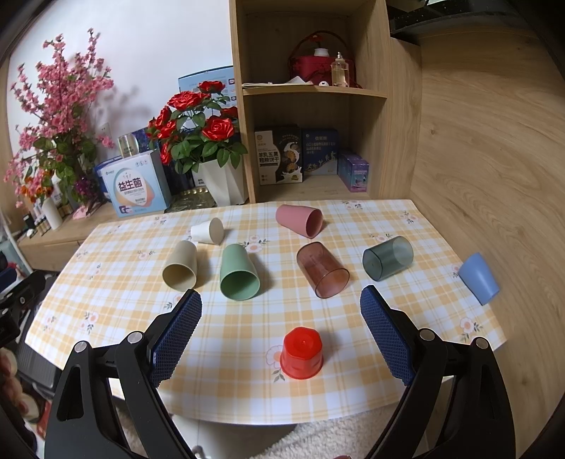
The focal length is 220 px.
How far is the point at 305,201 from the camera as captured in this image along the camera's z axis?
690mm

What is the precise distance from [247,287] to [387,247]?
0.285 metres

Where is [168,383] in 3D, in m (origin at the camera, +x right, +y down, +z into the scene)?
(-0.173, 0.233, 0.252)

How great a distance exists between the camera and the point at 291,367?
254 mm

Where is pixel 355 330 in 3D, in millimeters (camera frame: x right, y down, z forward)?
(126, 158, 322)

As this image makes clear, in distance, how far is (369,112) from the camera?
24.38 inches

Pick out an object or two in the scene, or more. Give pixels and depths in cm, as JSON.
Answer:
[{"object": "checked table", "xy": [247, 388], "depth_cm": 25.5}, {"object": "rose pot", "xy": [222, 184], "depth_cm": 65.4}, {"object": "box", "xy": [136, 189], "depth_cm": 71.1}, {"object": "red cup", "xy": [302, 353], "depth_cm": 23.9}]

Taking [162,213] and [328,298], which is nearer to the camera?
[328,298]

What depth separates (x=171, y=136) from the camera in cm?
50.0

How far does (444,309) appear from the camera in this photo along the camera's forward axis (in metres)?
0.319

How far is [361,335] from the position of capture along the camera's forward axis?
1.023 feet

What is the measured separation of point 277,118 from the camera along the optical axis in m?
0.835

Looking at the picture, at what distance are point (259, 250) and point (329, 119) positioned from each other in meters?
0.680

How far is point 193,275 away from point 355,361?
14.00 inches

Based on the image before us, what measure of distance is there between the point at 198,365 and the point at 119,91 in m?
1.197

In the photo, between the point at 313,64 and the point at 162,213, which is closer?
the point at 313,64

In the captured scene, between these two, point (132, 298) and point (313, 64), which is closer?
point (132, 298)

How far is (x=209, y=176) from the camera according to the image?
0.634 meters
